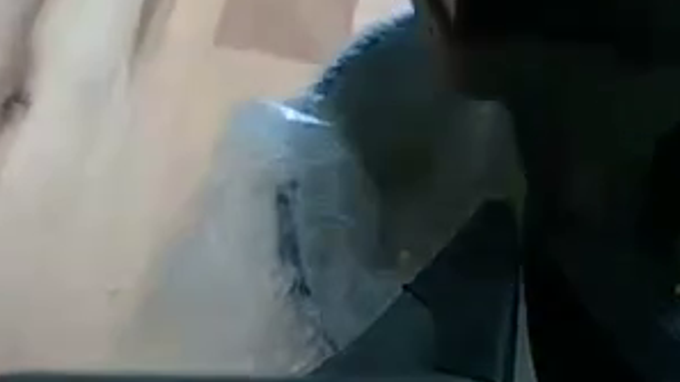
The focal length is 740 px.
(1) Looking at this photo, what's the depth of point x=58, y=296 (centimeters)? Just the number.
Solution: 20.1
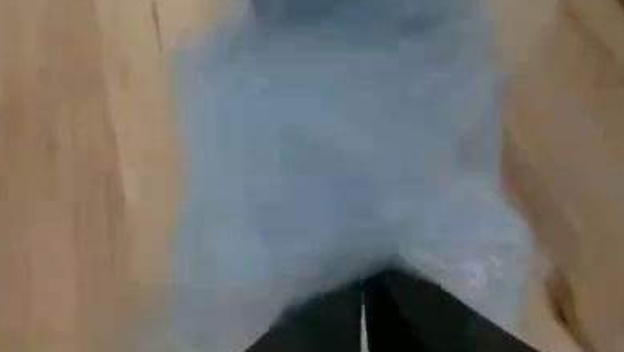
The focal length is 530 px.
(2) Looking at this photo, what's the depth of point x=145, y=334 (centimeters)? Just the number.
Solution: 21.1
